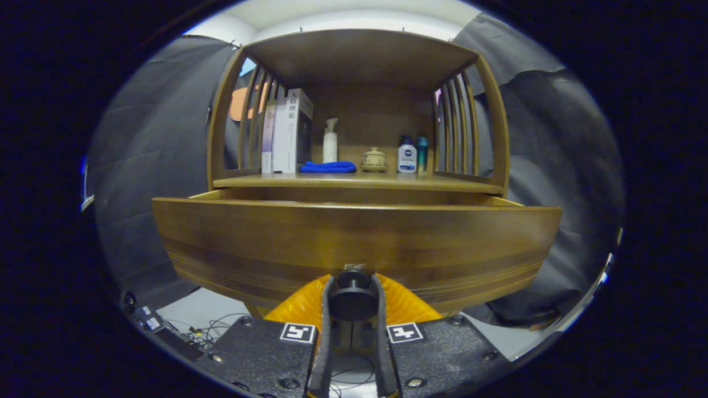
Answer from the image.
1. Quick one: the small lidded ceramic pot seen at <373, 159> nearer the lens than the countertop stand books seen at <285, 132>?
No.
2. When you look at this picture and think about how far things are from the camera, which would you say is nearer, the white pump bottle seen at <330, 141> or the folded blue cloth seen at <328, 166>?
folded blue cloth
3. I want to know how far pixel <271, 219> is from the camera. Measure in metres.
0.137
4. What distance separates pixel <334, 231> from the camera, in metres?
0.139
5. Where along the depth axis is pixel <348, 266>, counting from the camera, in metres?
0.141
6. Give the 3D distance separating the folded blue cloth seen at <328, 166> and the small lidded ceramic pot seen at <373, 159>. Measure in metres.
0.138
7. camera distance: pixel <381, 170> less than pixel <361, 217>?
No.
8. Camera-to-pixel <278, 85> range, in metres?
0.439
